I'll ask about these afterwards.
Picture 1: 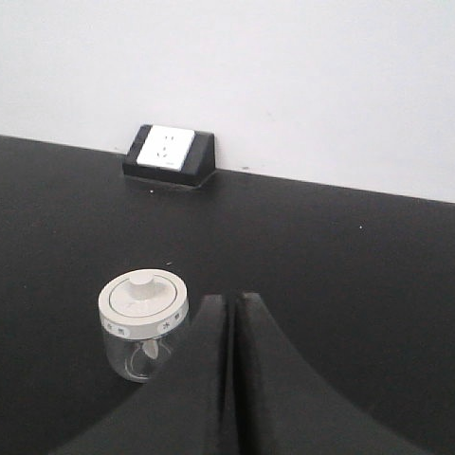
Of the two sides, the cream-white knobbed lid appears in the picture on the left.
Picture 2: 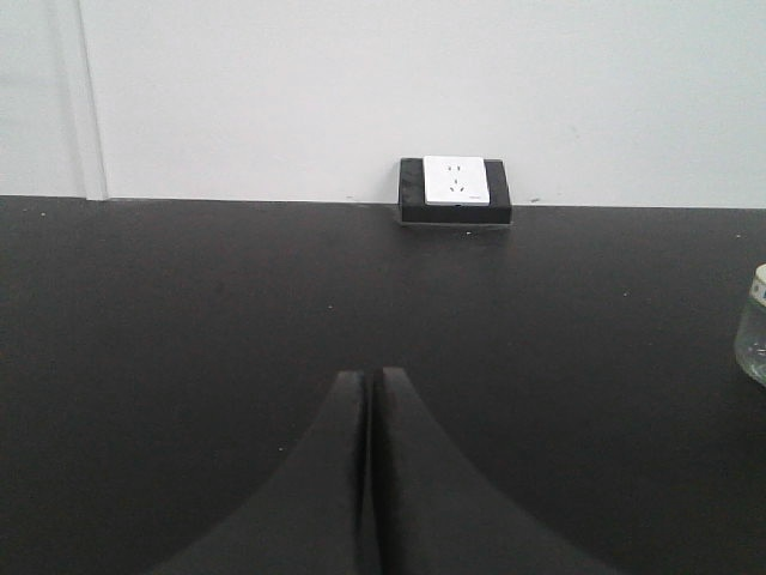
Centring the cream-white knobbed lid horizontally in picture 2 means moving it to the left.
